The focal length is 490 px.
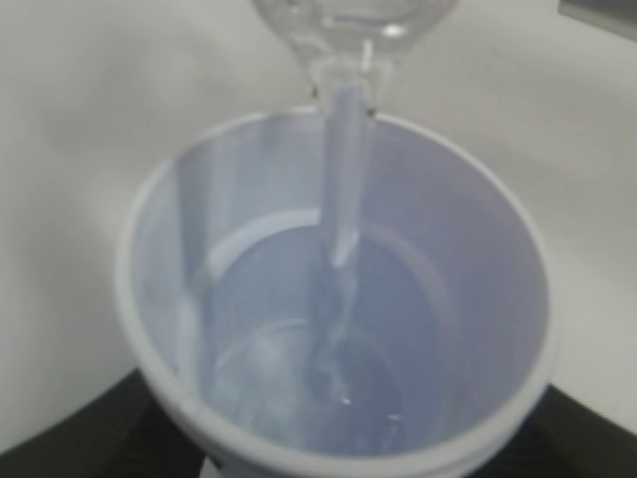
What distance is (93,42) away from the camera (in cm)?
31.2

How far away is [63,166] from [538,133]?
25.6cm

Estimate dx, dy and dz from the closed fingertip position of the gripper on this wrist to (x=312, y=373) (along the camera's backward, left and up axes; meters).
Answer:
(-0.021, 0.004, -0.012)

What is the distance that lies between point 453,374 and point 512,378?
2.0cm

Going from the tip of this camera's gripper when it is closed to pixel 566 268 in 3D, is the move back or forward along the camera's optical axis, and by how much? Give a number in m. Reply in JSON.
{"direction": "forward", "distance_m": 0.103}

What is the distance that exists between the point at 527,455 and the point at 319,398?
77 millimetres

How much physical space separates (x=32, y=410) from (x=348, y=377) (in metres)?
0.116

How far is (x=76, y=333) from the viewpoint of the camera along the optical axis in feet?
0.633

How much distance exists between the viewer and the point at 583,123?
0.940 feet

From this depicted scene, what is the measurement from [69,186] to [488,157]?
215mm

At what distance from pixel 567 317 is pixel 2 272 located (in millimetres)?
239

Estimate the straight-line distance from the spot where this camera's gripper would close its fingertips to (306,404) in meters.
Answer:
0.028

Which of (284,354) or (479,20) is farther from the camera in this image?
(479,20)

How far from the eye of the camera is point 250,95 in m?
0.290

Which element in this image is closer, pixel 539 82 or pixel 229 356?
pixel 229 356

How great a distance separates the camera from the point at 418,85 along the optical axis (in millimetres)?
303

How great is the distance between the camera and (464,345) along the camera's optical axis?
0.102 m

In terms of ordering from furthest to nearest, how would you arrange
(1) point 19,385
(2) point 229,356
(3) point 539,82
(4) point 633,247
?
(3) point 539,82 > (4) point 633,247 > (1) point 19,385 > (2) point 229,356

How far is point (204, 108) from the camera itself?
0.920 feet

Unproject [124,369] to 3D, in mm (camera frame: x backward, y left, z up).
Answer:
(-185, 73, -55)

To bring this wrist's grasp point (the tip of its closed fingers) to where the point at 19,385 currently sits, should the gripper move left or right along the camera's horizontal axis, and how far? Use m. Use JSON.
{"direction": "left", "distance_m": 0.111}

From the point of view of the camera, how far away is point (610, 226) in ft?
0.788

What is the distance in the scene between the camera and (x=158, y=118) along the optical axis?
273 mm

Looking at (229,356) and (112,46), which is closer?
(229,356)

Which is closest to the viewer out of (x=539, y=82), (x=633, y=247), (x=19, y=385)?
(x=19, y=385)

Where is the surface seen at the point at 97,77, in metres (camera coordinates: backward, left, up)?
(-0.292, 0.131, 0.086)

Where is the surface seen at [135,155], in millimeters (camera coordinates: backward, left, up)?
(-254, 94, 35)
